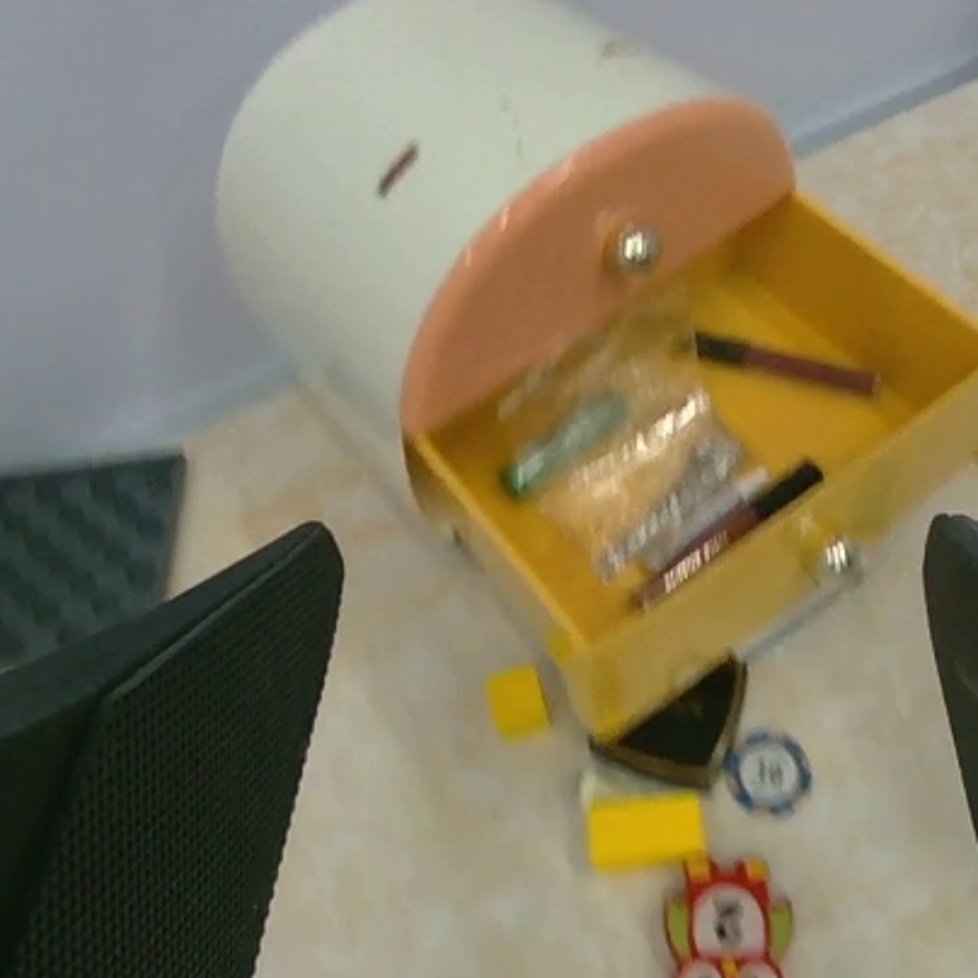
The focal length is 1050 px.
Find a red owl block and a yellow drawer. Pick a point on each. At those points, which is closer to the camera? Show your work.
Red owl block: pixel (725, 913), depth ~ 44.2 cm
Yellow drawer: pixel (797, 289), depth ~ 52.5 cm
Compare the depths: 44.2 < 52.5
Closer to the camera: red owl block
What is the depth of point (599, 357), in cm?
45.8
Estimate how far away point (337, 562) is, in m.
0.15
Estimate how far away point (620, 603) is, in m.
0.44
